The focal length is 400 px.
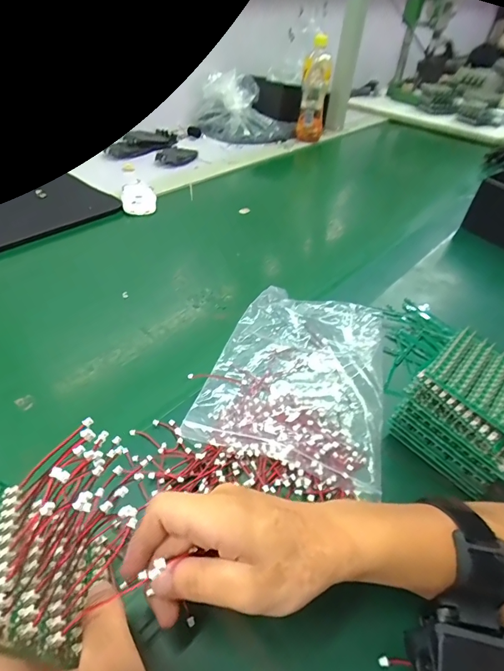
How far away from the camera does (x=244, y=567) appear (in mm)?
218

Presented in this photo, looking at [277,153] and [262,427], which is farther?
[277,153]

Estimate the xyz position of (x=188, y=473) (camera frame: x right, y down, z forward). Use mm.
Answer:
(-51, 112, 322)

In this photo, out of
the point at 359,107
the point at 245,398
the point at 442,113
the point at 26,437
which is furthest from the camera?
the point at 359,107

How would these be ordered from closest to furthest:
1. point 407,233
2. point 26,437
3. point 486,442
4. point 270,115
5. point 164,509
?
point 164,509 → point 486,442 → point 26,437 → point 407,233 → point 270,115

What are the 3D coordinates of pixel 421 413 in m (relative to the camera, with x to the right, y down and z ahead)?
(0.143, 0.066, 0.336)

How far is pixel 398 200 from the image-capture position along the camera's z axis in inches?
53.84

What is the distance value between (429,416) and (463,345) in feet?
0.239

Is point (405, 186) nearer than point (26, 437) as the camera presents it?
No

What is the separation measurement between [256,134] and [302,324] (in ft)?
2.356

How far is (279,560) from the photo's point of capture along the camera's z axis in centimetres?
21.6

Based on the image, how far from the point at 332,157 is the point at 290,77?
0.238 metres

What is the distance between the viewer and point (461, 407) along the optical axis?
31.4 cm

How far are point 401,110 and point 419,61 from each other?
7.55 inches

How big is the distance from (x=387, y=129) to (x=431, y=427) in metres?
1.370

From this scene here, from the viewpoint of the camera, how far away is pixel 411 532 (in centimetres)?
24.5

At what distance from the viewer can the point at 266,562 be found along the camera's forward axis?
21.5 cm

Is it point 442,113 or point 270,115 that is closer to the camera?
point 270,115

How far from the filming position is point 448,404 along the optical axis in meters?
0.319

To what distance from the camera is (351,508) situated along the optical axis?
0.261m

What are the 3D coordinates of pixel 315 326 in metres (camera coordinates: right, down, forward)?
(0.073, -0.011, 0.461)

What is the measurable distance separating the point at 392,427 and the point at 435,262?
0.339 meters

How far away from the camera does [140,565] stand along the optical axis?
22.6 cm
